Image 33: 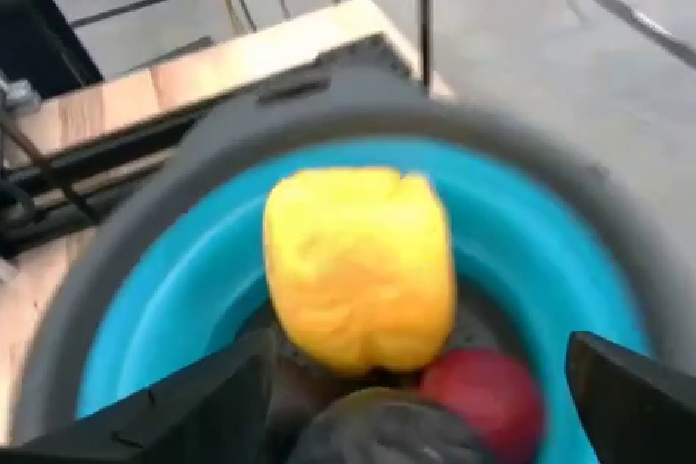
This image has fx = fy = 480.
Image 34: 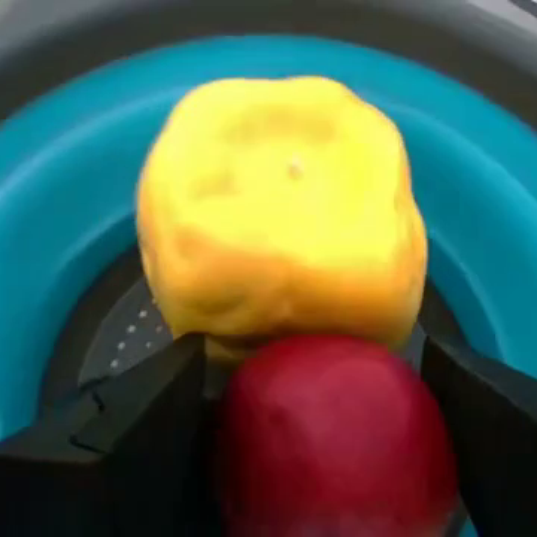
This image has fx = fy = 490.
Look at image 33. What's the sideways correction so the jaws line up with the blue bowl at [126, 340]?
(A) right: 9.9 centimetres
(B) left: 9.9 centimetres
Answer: B
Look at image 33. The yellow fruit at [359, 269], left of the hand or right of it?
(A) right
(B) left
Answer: B
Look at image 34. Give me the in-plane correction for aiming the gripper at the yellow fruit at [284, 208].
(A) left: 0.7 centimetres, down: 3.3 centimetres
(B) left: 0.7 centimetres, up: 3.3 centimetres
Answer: B
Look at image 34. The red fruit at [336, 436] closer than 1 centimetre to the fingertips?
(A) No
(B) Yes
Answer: A
